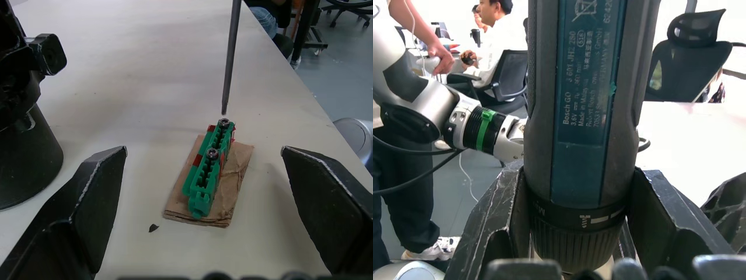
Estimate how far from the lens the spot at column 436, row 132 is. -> 0.263 m.
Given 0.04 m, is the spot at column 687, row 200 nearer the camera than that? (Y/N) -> N.
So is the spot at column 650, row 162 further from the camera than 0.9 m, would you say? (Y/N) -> N.
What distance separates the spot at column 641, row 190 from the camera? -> 0.072 m.
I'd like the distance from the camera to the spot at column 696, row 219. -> 0.059 m.
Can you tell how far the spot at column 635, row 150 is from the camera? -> 0.070 m.
